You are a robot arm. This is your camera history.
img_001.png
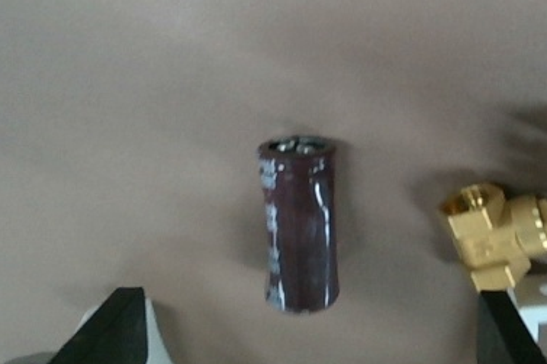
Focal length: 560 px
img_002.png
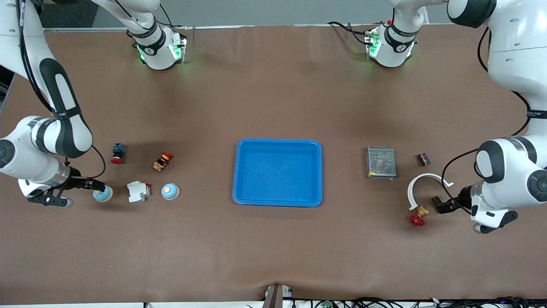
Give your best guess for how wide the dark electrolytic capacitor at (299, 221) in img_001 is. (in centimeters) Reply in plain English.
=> roughly 2.6 cm
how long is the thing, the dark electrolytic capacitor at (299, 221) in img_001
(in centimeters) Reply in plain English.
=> Looks like 6.6 cm.
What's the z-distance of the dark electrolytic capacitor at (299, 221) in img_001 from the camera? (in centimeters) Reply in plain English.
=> 20.3 cm, roughly.
